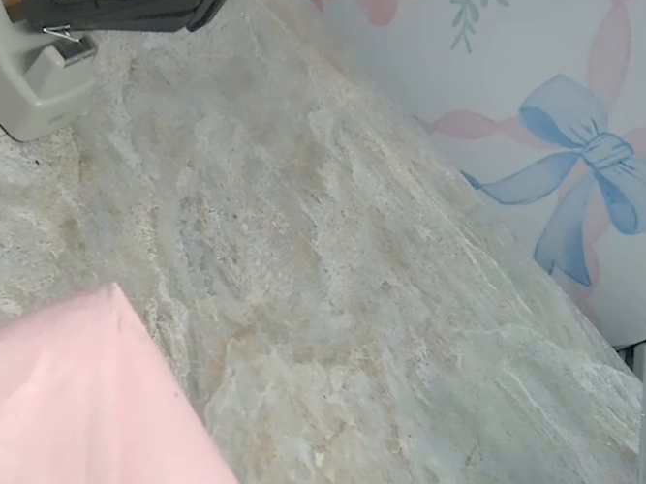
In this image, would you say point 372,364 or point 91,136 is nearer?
point 91,136

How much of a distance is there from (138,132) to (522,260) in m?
0.367

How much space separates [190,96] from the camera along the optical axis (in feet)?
1.323

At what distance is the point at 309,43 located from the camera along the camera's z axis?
54.6 cm

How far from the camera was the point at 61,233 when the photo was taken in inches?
11.07

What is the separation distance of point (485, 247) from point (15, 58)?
0.404 m

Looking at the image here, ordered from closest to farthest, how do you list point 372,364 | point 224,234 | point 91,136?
point 91,136
point 224,234
point 372,364

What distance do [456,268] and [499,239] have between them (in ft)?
0.286

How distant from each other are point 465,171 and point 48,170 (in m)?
0.454

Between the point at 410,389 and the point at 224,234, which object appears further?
the point at 410,389

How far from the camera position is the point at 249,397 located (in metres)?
0.319

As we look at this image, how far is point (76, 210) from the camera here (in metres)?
0.295

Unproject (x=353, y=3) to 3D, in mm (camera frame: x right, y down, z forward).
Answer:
(20, -207, 640)

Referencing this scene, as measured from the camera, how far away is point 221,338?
0.324 m

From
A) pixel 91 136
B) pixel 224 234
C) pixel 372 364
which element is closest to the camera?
pixel 91 136

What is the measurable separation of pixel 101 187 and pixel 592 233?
47.9 centimetres

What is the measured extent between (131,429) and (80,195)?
0.715 ft

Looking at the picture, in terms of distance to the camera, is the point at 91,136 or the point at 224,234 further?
the point at 224,234

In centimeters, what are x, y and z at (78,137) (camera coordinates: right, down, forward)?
(-12.6, -5.1, 31.8)

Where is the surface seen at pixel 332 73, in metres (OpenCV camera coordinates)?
(0.002, -0.126, 0.546)

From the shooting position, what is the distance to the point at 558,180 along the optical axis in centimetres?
65.0

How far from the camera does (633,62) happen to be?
1.960 ft

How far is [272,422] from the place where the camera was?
1.056 ft
